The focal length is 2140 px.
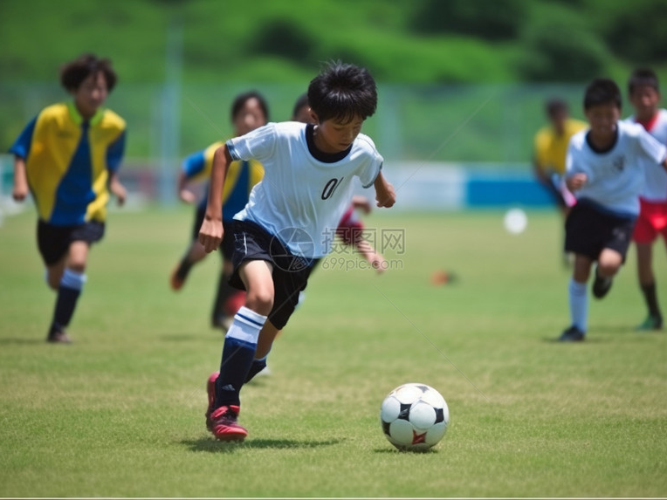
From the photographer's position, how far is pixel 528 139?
67.5 meters

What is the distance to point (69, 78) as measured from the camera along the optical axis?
57.5ft

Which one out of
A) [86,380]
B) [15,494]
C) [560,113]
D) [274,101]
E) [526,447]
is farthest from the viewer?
[274,101]

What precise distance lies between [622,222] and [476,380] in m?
3.55

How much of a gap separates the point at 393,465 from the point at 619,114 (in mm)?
8387

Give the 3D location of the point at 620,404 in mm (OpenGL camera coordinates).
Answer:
(1744, -940, -13036)

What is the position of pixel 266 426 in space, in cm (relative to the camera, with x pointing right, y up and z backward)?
(-37, -97, -1177)

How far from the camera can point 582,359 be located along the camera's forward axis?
54.1ft

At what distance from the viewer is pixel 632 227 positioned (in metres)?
18.1

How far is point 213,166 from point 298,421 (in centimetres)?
179

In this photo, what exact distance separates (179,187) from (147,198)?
4370 centimetres

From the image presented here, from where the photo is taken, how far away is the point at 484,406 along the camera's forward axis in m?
13.1

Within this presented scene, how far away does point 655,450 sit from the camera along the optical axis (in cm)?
1047

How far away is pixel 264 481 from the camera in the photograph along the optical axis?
9.09 meters

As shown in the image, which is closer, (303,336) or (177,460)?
(177,460)

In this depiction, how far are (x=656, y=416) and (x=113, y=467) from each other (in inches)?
154

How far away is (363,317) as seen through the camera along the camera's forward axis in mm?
22499

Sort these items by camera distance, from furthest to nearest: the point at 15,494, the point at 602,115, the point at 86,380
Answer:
the point at 602,115 → the point at 86,380 → the point at 15,494

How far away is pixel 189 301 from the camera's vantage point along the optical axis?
25316 mm

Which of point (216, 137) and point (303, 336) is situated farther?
point (216, 137)

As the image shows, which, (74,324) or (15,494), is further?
(74,324)

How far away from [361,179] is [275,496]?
322 centimetres

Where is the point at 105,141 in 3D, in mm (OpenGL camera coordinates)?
(-1940, 920, -18223)
